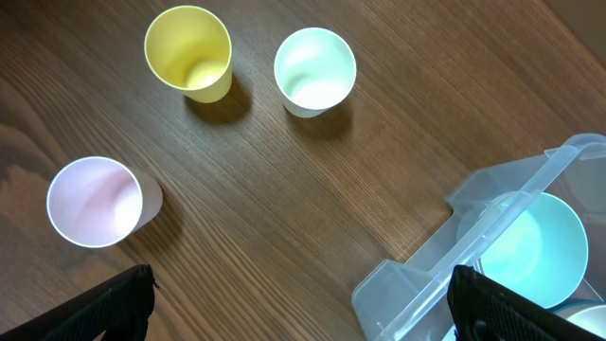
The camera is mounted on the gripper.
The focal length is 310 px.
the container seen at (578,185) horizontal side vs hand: right
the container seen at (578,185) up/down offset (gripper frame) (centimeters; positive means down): 7.0
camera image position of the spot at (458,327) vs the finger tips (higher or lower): lower
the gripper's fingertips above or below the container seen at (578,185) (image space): below
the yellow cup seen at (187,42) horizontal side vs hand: left
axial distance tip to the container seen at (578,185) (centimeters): 18.8
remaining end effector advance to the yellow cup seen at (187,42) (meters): 0.275
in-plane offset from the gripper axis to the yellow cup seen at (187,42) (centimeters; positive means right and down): [-12.1, -5.2]
